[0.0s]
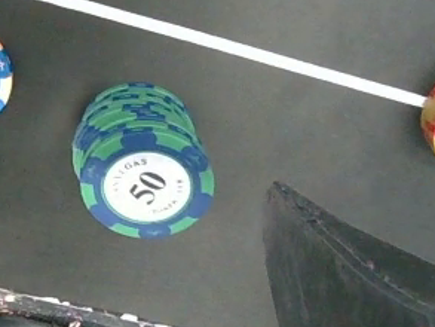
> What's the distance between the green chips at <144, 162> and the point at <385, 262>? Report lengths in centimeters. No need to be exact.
~9 cm
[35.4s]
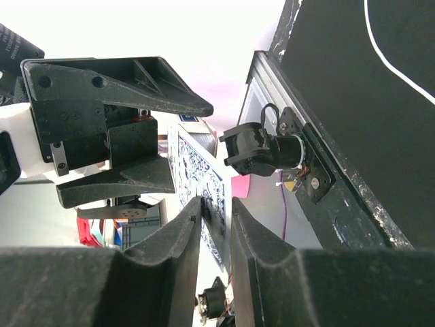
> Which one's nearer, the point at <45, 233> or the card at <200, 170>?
the card at <200, 170>
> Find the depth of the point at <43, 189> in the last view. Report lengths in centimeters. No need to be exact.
~280 cm
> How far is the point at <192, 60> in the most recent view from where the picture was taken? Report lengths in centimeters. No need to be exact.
~66 cm
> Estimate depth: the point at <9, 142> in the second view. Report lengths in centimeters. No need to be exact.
~19 cm
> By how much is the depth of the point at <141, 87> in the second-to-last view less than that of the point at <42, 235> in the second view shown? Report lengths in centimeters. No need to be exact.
234 cm
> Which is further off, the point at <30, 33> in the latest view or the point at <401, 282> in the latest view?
the point at <30, 33> in the latest view
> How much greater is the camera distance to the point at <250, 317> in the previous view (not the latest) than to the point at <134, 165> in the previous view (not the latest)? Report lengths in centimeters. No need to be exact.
~9 cm
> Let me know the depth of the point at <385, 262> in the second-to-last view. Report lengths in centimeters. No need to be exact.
~10 cm
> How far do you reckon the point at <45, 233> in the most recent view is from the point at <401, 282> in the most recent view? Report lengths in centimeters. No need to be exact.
~309 cm
